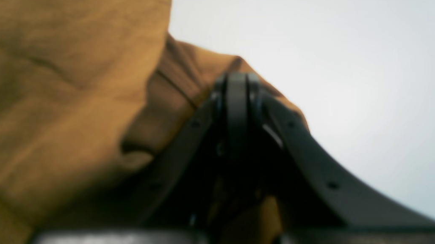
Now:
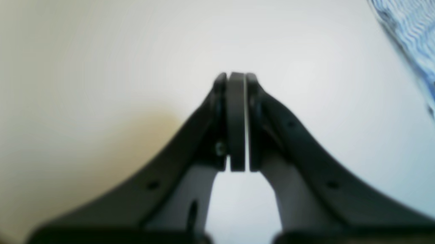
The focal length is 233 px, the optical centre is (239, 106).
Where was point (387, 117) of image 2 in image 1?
out of view
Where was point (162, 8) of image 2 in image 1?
out of view
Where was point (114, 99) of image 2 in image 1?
out of view
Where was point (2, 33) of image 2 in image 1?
out of view
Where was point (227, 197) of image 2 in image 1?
[348, 78]
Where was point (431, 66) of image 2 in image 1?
out of view
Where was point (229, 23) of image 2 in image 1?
out of view
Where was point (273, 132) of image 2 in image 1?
on the gripper
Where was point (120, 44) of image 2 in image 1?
out of view
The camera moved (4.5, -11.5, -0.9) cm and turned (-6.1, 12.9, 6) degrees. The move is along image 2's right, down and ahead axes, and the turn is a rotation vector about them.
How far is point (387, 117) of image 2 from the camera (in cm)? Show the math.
Same point in image 1: out of view, so can't triangulate
Estimated depth ~ 30.2 cm
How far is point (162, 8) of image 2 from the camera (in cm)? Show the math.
Same point in image 1: out of view, so can't triangulate
Estimated depth ~ 22.3 cm
